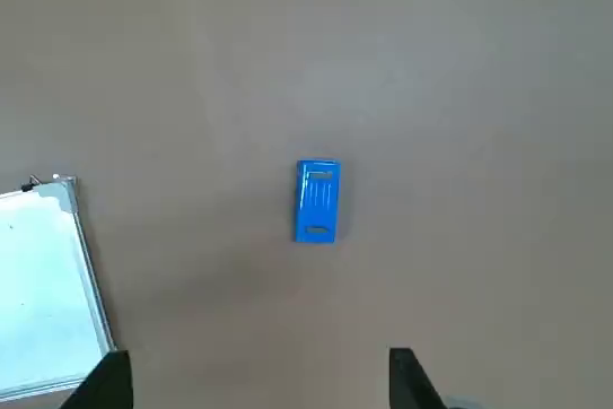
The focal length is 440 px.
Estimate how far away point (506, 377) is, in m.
0.64
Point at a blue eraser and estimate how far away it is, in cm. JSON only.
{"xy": [317, 174], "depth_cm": 56.9}
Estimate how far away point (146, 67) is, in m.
0.58
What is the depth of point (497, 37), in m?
0.58
